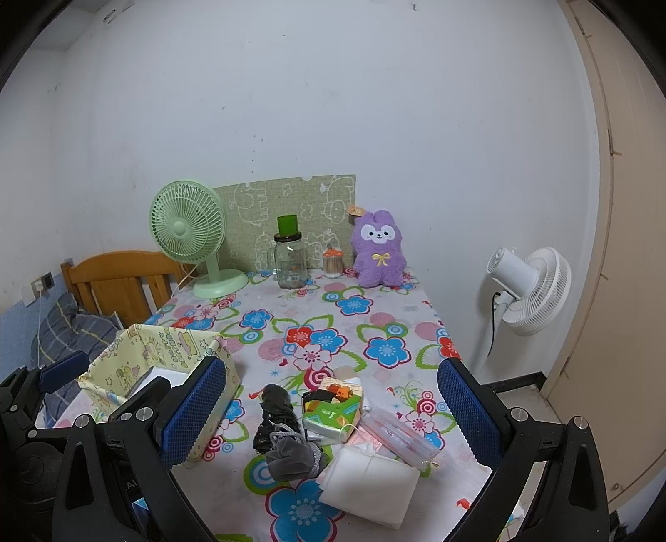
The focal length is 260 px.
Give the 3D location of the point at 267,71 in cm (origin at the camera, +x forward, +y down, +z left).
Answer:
(55.0, -64.1, 19.2)

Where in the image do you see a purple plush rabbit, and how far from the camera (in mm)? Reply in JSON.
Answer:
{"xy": [378, 257], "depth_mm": 644}

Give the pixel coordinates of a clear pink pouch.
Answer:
(396, 436)

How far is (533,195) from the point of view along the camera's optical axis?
0.66 metres

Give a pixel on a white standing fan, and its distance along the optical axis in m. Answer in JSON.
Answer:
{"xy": [529, 288], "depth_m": 0.586}

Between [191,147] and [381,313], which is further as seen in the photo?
[191,147]

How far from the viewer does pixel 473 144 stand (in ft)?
2.04

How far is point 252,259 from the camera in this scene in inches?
31.77

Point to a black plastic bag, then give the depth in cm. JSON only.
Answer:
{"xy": [273, 413], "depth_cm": 27.1}

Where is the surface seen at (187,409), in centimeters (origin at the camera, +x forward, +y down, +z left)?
(7.1, 4.3, 5.0)

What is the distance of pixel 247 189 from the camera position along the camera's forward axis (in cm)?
71.5

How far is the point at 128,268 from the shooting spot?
0.79 meters

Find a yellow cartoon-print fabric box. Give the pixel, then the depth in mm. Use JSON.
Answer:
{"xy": [137, 367], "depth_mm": 336}

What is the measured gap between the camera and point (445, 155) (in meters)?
0.65

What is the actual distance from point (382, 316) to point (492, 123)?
717mm

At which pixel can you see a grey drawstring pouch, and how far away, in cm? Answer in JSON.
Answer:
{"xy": [291, 457], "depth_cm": 20.8}

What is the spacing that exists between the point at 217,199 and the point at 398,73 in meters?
0.63

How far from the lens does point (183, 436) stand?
0.213 feet

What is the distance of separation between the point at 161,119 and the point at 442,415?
1.09 m

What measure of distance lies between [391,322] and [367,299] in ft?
0.36

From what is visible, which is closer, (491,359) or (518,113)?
(518,113)

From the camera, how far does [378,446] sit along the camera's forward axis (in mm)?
255

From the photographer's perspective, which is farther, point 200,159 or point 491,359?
point 491,359
